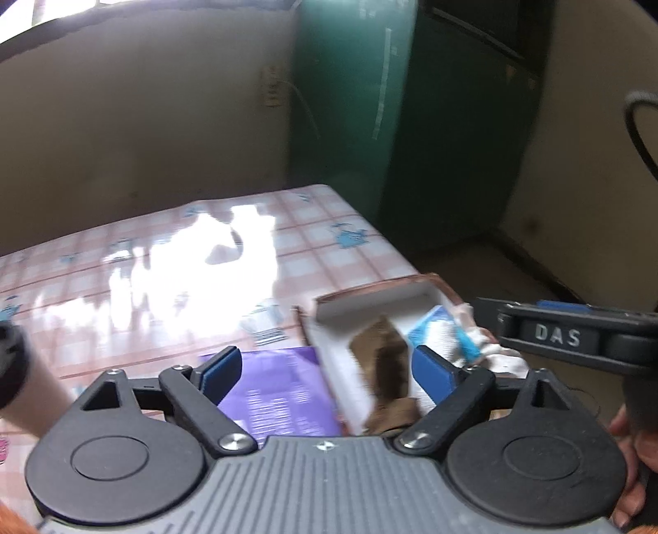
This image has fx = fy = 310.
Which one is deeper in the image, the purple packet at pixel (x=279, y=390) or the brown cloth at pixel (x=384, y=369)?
the brown cloth
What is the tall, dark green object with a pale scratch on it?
A metal cabinet
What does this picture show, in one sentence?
A black and grey gripper with blue-tipped fingers is in front of a table with a checked cover, holding a purple packet, an open box of cloth items and a dark-topped container, with a green cabinet behind.
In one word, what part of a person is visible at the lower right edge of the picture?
Hand
